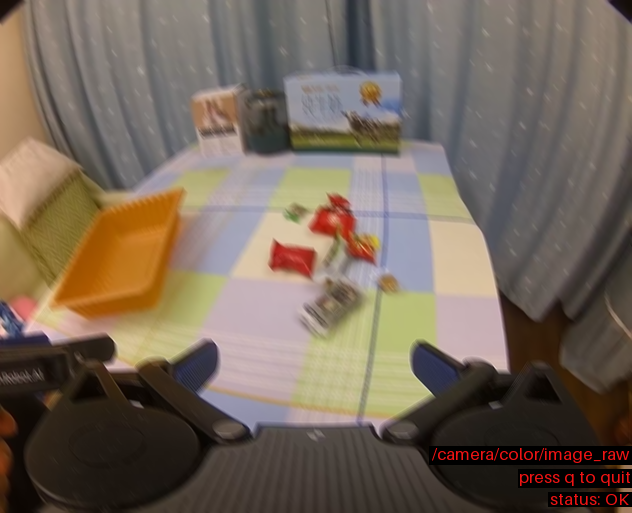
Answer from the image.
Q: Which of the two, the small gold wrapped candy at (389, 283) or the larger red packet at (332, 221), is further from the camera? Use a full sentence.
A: Given the small gold wrapped candy at (389, 283) and the larger red packet at (332, 221), the farther one from the lens is the larger red packet.
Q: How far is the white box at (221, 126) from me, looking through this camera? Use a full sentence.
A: Along the camera's viewing axis, the white box at (221, 126) is 70.1cm out.
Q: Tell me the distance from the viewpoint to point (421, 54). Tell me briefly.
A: The scene depth at point (421, 54) is 62.5cm.
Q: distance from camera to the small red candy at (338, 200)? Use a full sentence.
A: The range from the camera to the small red candy at (338, 200) is 52.4cm.
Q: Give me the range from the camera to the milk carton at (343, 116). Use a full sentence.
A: The milk carton at (343, 116) lies at roughly 63.8cm from the camera.
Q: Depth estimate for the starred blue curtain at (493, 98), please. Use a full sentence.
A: The estimated depth of the starred blue curtain at (493, 98) from the camera is 64.5cm.
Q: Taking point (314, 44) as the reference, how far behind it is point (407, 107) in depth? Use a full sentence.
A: Compared with point (314, 44), point (407, 107) is farther from the lens by 13.2cm.
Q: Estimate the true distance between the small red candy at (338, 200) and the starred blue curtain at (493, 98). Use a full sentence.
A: Taking depth into account, the small red candy at (338, 200) and the starred blue curtain at (493, 98) are 63.0cm apart.
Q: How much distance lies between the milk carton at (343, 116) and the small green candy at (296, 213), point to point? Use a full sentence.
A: The Euclidean distance from the milk carton at (343, 116) to the small green candy at (296, 213) measures 31.3cm.
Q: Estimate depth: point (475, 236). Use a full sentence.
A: Relative to the camera, point (475, 236) sits at a depth of 45.4cm.
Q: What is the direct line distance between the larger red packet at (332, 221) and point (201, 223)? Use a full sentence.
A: From the larger red packet at (332, 221) to point (201, 223) it is 25.9cm.
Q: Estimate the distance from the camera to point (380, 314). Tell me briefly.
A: From the lens, point (380, 314) is about 36.4cm away.
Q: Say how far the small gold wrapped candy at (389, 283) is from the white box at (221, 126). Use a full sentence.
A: Going straight from the small gold wrapped candy at (389, 283) to the white box at (221, 126) covers 62.8cm.
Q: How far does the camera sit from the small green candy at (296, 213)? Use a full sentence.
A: The small green candy at (296, 213) appears at a camera distance of 51.5cm.
